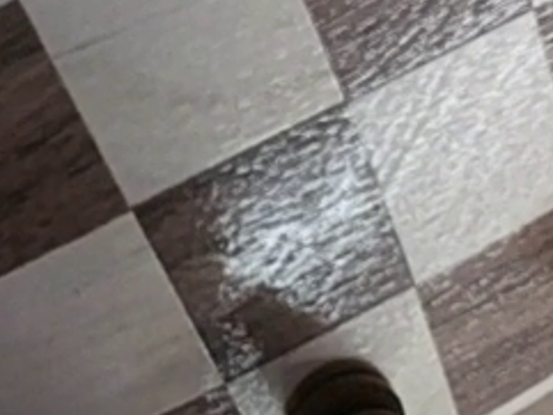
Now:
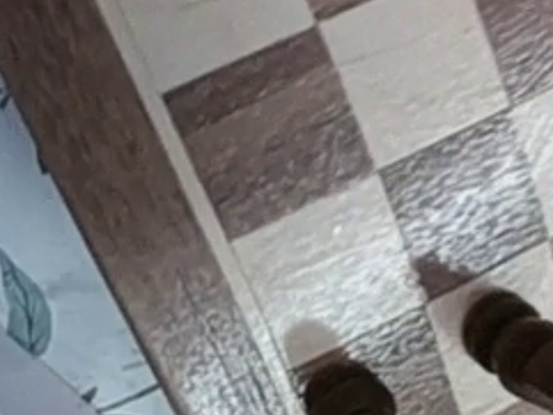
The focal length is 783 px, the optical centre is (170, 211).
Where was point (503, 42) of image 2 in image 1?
[332, 3]
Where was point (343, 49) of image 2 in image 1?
[61, 31]
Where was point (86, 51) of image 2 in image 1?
out of view
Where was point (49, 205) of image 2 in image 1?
out of view
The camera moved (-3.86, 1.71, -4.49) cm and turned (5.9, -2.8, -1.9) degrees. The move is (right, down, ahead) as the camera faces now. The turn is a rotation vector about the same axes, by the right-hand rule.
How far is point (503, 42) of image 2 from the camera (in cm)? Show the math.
Same point in image 1: (332, 3)
Lens distortion: too large to triangulate
Depth by eye: about 13.9 cm
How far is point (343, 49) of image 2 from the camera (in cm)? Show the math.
Same point in image 1: (61, 31)
Lens distortion: small
Without the rotation = (61, 31) rotated by (-5.9, 2.8, 1.9) degrees = (106, 112)
Disparity in x = 106 - 343 = -237 px
Pixels from centre = 106 - 170 = -64 px
Depth = (focal length * move right - pixels from centre * move ahead) / disparity = (783 * (-3.86) - (-64) * (-4.49)) / (-237) = (-3022.38 - 287.36) / (-237) = -3309.74 / (-237) = 14.0 cm
